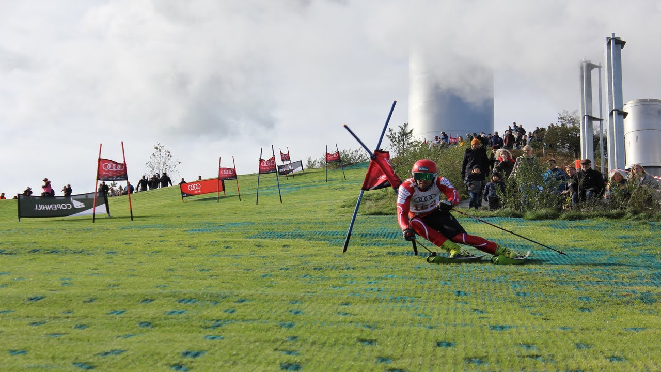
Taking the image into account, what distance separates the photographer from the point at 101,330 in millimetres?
4785

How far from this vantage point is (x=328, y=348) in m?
4.38

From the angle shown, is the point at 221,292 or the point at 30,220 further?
the point at 30,220

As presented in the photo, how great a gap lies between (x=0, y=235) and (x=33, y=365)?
11066 millimetres

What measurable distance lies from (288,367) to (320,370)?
0.21m

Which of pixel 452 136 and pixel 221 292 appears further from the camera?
pixel 452 136

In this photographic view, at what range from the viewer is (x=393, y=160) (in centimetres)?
2459

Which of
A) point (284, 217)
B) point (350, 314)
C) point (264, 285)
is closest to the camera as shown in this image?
point (350, 314)

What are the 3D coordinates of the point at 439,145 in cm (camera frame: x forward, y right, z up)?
(2742, 490, 182)

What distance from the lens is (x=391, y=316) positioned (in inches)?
212

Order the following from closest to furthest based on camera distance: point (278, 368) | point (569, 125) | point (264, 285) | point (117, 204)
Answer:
1. point (278, 368)
2. point (264, 285)
3. point (117, 204)
4. point (569, 125)

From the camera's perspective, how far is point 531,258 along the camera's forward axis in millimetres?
8883

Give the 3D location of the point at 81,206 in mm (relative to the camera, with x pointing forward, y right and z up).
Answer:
(20203, -8217, -674)

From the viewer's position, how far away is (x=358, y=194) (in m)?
24.7

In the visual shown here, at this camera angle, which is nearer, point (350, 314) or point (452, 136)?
point (350, 314)

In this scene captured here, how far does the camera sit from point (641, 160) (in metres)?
21.0

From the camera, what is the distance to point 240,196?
99.8 feet

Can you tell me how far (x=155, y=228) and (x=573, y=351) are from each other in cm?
1274

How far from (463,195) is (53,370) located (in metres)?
16.3

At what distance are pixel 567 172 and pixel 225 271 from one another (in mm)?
9632

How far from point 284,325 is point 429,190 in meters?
4.21

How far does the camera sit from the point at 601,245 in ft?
32.7

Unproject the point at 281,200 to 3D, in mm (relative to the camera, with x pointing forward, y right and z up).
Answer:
(25047, -1999, -603)
